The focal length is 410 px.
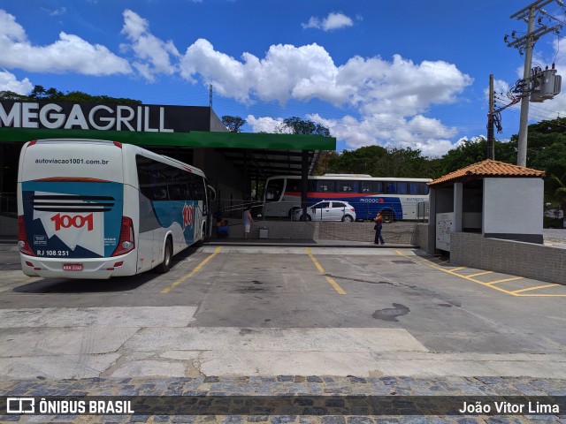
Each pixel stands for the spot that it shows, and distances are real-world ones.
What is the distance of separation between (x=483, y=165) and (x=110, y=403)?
556 inches

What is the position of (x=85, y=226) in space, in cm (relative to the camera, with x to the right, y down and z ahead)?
(-406, 30, 838)

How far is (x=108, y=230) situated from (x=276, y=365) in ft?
17.5

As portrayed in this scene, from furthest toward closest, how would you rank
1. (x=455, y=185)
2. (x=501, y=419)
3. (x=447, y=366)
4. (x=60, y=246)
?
(x=455, y=185) → (x=60, y=246) → (x=447, y=366) → (x=501, y=419)

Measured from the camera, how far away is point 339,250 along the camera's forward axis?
17969 mm

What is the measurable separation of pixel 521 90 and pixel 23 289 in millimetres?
22549

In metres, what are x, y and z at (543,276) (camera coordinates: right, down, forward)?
(6.98, 1.74, 10.93)

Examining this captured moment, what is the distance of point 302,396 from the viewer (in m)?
3.89

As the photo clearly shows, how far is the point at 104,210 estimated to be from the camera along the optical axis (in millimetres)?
8430

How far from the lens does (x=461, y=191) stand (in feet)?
47.1

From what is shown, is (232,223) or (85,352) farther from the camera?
(232,223)

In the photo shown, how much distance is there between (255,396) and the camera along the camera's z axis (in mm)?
3875

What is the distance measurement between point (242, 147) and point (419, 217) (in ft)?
42.8

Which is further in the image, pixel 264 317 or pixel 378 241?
pixel 378 241

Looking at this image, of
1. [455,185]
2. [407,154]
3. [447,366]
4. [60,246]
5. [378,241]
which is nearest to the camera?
[447,366]

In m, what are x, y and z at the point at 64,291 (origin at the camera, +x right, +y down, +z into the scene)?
(-4.74, 1.71, 8.84)

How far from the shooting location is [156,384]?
4.12m

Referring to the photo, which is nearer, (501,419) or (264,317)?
(501,419)

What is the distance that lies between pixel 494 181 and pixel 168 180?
10.1 m

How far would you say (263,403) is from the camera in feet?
12.3

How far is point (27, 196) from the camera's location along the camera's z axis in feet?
27.5

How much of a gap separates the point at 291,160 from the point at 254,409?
2354 cm

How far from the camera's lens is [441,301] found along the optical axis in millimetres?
8289
